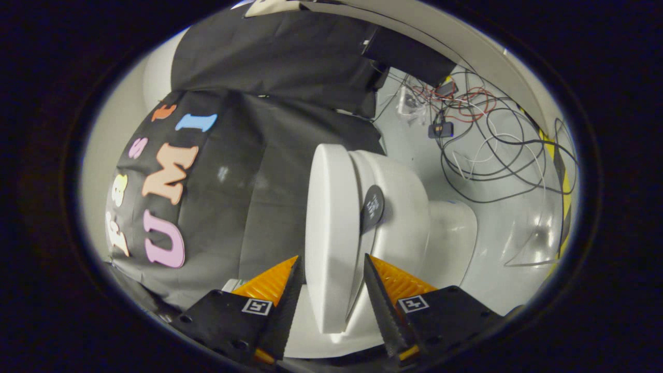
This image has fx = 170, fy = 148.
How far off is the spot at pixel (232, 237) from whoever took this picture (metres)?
0.568 metres.

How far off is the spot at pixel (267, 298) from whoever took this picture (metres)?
0.073 metres.

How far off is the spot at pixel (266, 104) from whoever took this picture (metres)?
0.809 metres.

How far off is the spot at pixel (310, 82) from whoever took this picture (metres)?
0.795 metres.

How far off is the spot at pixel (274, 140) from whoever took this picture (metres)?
0.772 metres.

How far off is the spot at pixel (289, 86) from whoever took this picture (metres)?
0.806 metres.

